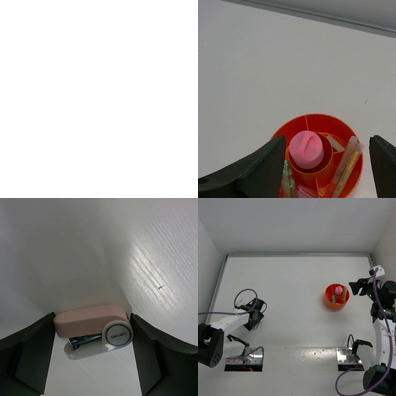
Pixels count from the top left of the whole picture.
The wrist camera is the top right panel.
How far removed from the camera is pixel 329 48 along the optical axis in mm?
565

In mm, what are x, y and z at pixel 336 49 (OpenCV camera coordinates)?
(102, -129, 560)

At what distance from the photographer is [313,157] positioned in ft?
0.868

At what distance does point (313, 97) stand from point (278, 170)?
0.368 m

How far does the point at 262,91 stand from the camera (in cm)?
52.5

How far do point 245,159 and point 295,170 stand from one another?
0.200 meters

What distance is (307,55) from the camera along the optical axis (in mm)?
565

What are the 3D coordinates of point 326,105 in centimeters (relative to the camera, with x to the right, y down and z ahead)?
(6.4, 1.5, 47.2)

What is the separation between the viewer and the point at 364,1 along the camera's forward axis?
584mm

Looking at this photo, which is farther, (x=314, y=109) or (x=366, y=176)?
(x=314, y=109)

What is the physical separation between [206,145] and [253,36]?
32.4 cm

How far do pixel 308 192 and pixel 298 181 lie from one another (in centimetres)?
2.4

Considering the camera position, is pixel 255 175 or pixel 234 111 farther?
pixel 234 111

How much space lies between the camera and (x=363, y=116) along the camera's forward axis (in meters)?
0.441

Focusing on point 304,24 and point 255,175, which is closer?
point 255,175

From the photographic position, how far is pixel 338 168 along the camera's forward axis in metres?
0.314

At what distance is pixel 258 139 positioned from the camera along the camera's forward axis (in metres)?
0.457
